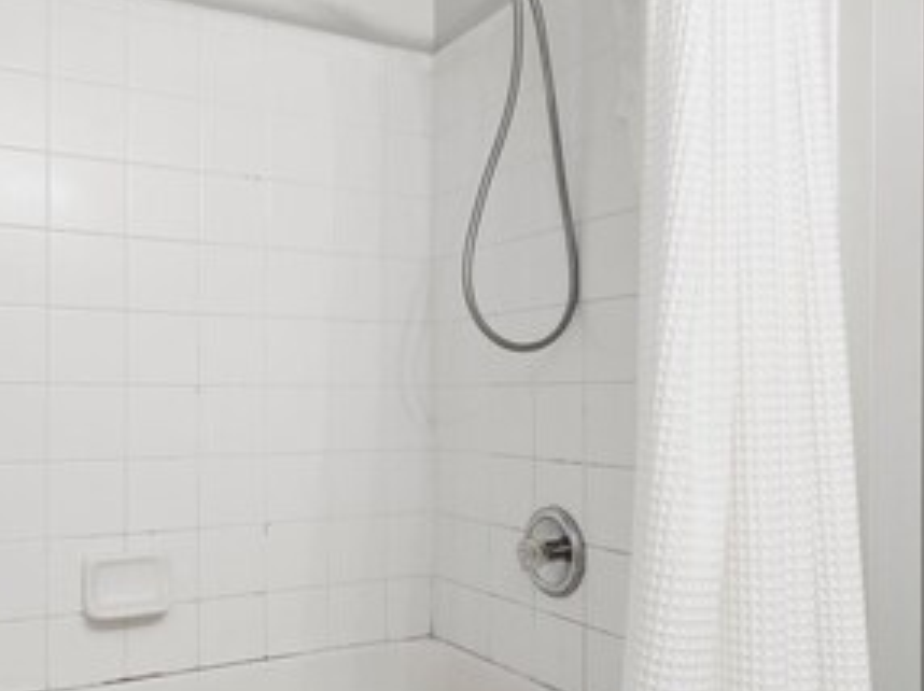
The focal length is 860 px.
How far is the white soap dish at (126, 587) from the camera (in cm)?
149.4
